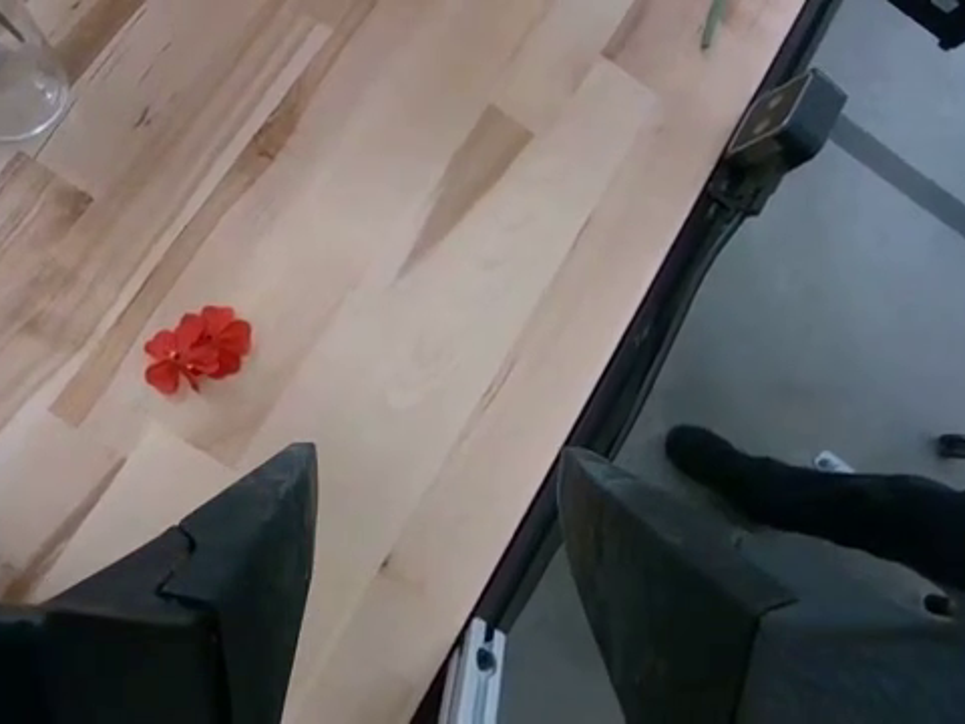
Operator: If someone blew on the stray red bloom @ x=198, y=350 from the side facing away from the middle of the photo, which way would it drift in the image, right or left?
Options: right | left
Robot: right
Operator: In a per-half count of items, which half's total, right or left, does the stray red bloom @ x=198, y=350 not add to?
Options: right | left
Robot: right
